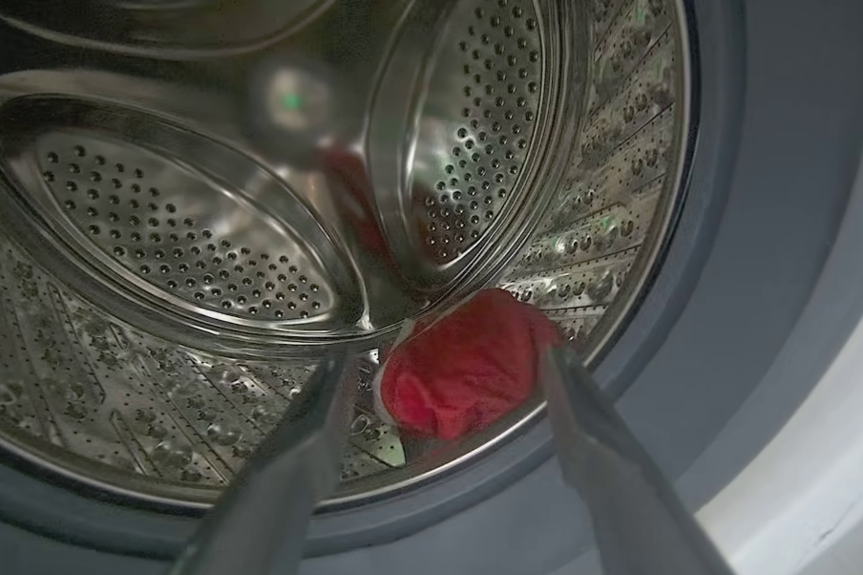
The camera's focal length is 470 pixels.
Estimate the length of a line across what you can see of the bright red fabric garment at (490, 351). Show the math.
True size ≈ 16.1 cm
Edge pixels: (388, 414), (547, 317)
Size in pixels = √((547 - 388)² + (414 - 317)²) = 186 px
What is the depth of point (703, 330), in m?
0.185
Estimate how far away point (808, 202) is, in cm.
13.5
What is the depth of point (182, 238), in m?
0.448
